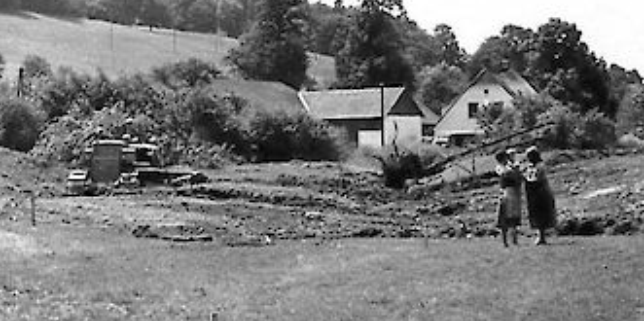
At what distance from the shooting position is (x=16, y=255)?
97.1 ft

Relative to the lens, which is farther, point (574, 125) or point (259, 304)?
point (574, 125)

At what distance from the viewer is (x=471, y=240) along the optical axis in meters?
35.2

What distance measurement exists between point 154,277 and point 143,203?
18435mm

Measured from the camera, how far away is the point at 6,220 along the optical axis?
3801 centimetres

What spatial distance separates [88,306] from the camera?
23671mm

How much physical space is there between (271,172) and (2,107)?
2351 centimetres

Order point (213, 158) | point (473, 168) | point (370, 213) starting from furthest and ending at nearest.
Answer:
1. point (213, 158)
2. point (473, 168)
3. point (370, 213)

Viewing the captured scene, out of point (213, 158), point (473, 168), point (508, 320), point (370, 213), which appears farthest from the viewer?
point (213, 158)

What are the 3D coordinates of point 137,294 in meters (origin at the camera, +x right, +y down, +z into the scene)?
(-3.62, 2.63, 24.77)

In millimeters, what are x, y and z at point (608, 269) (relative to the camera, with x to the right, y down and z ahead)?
(6229, 2378, 26924)

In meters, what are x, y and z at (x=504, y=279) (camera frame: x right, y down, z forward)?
(3.89, 2.52, 26.38)

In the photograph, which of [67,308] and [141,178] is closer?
[67,308]

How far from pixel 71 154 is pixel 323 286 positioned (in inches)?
1773

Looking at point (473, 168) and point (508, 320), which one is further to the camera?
point (473, 168)

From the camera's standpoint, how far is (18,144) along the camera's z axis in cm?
7946

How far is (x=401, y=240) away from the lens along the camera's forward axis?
3595cm

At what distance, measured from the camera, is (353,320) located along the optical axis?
75.8 feet

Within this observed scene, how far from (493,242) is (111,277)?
445 inches

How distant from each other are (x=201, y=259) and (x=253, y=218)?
12876mm

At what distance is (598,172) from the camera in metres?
50.1

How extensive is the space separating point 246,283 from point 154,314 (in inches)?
158

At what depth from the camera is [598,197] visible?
43965 mm
